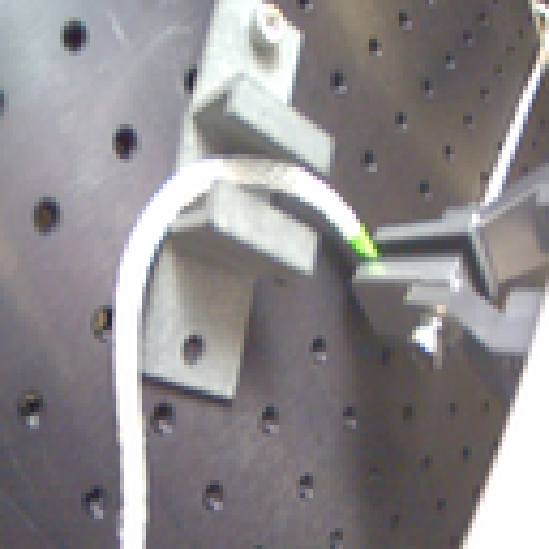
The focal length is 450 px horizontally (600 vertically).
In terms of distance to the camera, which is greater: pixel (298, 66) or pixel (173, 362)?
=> pixel (298, 66)
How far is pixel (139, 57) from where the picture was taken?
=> about 11.1 cm
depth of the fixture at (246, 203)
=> about 9.8 cm
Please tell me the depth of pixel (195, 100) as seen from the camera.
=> about 11.7 cm
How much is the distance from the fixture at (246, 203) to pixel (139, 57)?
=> about 4.6 cm
